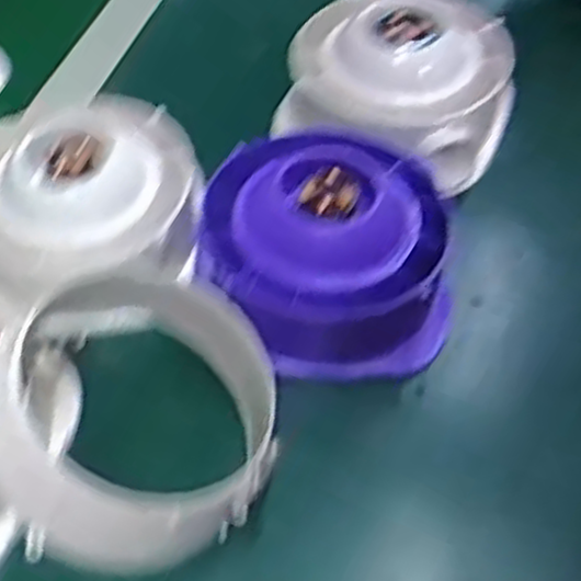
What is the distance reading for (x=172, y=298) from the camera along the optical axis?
1.300 feet

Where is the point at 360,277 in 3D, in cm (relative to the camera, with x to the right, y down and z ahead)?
(3.3, -0.6, 41.1)

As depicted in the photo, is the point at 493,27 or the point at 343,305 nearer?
the point at 343,305

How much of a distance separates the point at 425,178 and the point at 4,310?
0.237 meters

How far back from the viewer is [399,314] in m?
0.417

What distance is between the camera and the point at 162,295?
0.397 meters

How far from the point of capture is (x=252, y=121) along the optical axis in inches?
33.78

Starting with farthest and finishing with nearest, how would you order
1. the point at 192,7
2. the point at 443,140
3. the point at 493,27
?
the point at 192,7
the point at 493,27
the point at 443,140

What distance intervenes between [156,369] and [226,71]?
1.473 ft

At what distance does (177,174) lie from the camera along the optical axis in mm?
474

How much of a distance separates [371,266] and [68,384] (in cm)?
16.4

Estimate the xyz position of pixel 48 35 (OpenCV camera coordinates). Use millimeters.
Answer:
(-279, -295, 956)

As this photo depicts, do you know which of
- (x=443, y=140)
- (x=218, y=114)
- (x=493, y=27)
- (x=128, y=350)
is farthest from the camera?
(x=218, y=114)

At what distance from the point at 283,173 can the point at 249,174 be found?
2.7 cm

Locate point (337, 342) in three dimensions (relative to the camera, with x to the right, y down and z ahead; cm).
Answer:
(2.2, 2.5, 41.9)

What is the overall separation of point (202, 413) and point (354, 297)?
106 millimetres

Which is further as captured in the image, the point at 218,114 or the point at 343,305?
the point at 218,114

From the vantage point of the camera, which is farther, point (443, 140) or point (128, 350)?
point (443, 140)

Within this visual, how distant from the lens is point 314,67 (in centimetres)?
51.0

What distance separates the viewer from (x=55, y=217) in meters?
0.432

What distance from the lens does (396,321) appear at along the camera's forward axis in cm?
42.0

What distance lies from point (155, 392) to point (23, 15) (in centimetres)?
64.5

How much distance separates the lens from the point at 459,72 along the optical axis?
51.0cm
